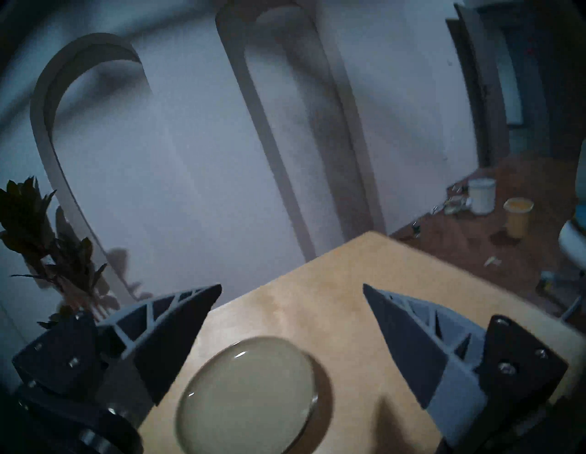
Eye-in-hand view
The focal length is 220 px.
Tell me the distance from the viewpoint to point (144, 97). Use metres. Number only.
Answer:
1.26
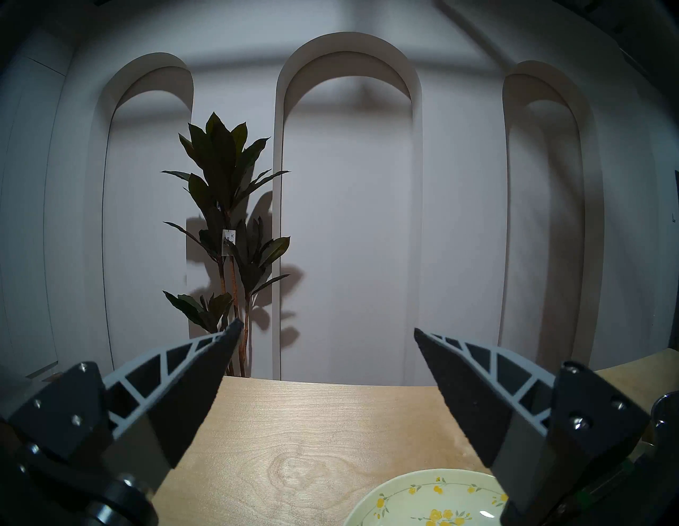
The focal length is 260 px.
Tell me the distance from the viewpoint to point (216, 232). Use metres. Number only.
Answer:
1.14
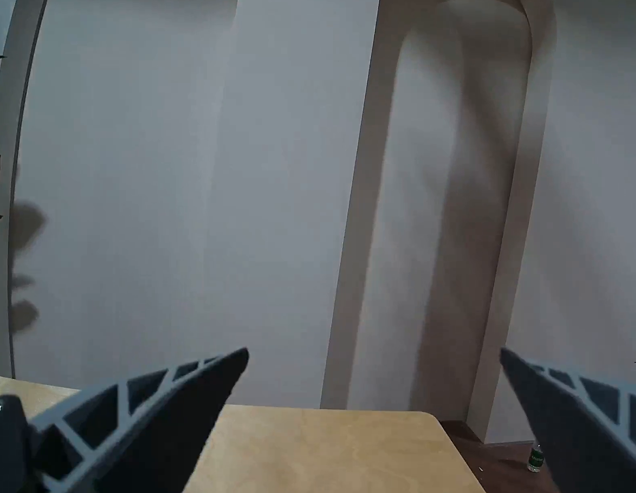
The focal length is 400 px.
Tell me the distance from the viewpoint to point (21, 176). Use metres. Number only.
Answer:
1.48
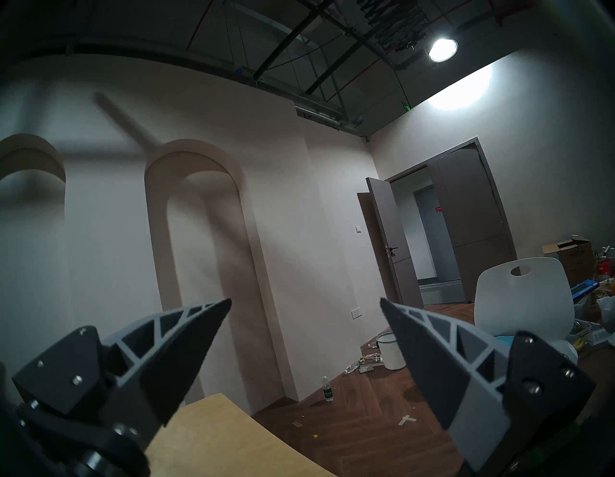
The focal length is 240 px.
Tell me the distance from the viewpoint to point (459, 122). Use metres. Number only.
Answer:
2.96
